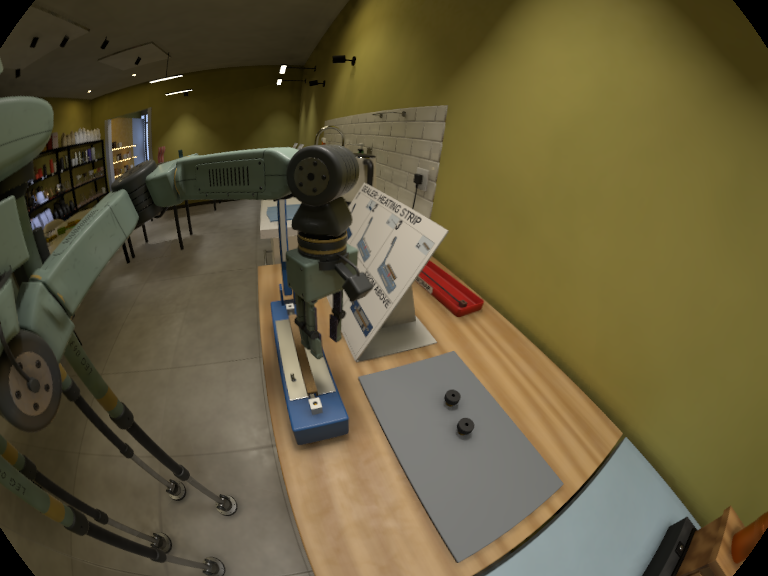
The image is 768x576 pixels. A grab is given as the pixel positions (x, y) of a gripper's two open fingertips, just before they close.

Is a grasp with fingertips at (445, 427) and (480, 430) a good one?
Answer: Yes

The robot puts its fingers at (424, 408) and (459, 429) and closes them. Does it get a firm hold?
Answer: No

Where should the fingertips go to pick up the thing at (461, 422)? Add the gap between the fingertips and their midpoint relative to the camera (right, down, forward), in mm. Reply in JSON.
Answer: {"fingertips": [[450, 423], [474, 437]], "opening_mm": 48, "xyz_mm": [129, 233, 392]}

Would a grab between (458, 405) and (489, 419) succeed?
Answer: No

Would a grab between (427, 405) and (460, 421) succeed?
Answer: No

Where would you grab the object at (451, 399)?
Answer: [[438, 396], [462, 407]]

